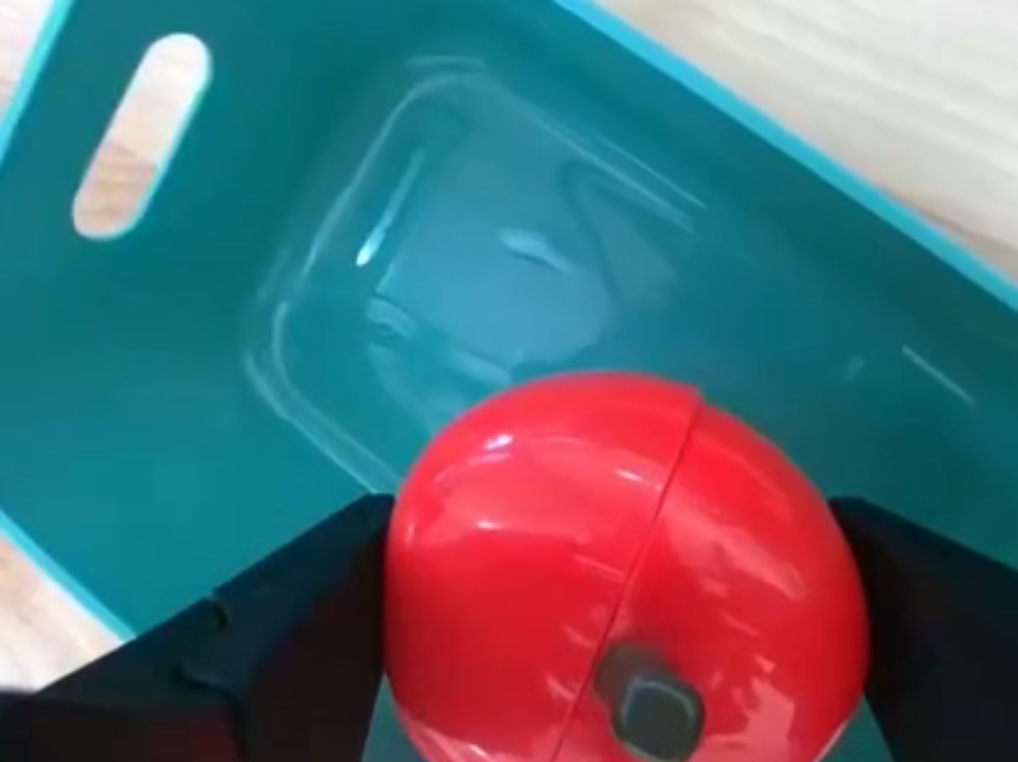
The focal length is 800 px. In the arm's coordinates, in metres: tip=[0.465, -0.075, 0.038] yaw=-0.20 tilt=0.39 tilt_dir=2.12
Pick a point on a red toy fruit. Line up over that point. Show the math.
Red toy fruit: pixel (627, 602)
Going straight down, the gripper lands at: (627, 542)
Gap right in the image ≈ 0.007 m
Gap up in the image ≈ 0.002 m
Image right, in the arm's axes = (cos(yaw), sin(yaw)) = (cos(-0.20), sin(-0.20)) = (0.980, -0.199)
Image up, in the arm's axes = (-sin(yaw), cos(yaw)) = (0.199, 0.980)
Move = gap right · image right + gap up · image up = 0.007 · (0.980, -0.199) + 0.002 · (0.199, 0.980) = (0.007, 0.001) m
Target = tip + move = (0.465, -0.075) + (0.007, 0.001) = (0.472, -0.074) m
Length of the move = √(0.007² + 0.001²) = 0.007 m
Lined up to begin with (within 0.02 m)? 0.007 < 0.02, so yes
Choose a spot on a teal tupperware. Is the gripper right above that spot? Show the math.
Teal tupperware: pixel (474, 205)
Going straight down, the gripper lands at: (627, 542)
Gap right in the image ≈ -0.033 m
Gap up in the image ≈ 0.052 m
Image right, in the arm's axes = (cos(yaw), sin(yaw)) = (cos(-0.20), sin(-0.20)) = (0.980, -0.199)
Image up, in the arm's axes = (-sin(yaw), cos(yaw)) = (0.199, 0.980)
Move = gap right · image right + gap up · image up = -0.033 · (0.980, -0.199) + 0.052 · (0.199, 0.980) = (-0.022, 0.058) m
Target = tip + move = (0.465, -0.075) + (-0.022, 0.058) = (0.443, -0.017) m
Length of the move = √((-0.022)² + 0.058²) = 0.062 m
Lined up (within 0.02 m)? 0.062 ≥ 0.02, so no
